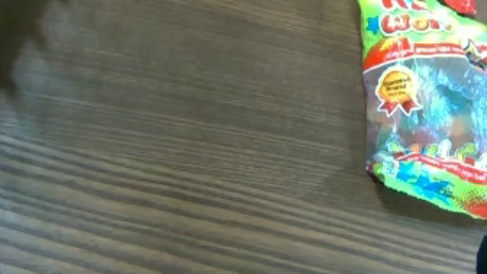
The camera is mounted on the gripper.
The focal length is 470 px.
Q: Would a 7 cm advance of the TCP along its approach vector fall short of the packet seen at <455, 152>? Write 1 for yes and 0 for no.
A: 1
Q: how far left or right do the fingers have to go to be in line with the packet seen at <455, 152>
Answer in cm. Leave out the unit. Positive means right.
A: +12.5
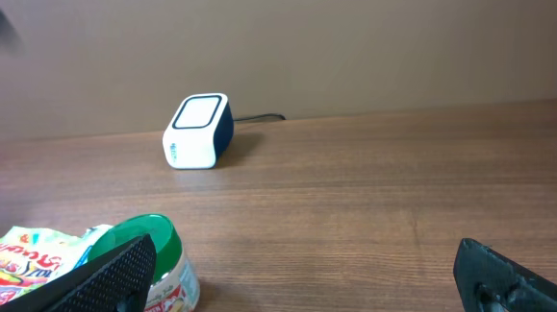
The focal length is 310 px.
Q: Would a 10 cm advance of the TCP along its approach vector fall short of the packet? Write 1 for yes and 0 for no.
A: 1
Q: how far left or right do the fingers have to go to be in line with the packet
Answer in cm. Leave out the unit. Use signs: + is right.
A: -28.2
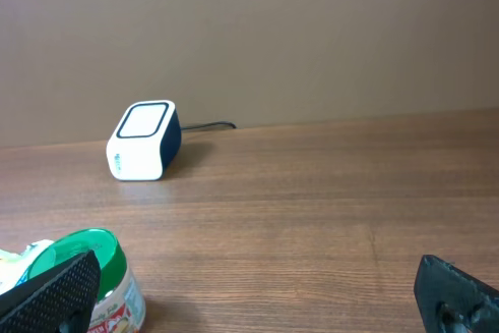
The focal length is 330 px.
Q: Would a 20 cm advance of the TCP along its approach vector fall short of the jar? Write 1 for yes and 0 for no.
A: 0
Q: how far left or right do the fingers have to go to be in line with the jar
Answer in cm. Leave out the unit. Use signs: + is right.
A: -10.2
